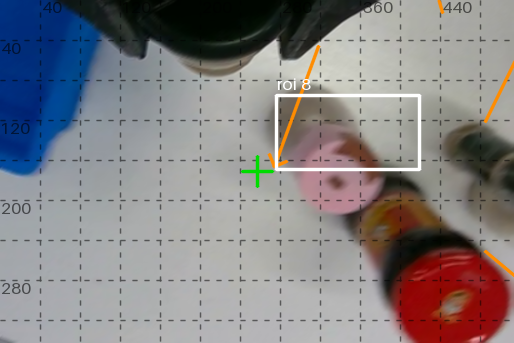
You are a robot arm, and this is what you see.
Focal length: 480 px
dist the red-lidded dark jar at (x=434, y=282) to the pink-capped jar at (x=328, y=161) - 8.8 centimeters
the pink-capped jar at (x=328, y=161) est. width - 4.4 centimeters
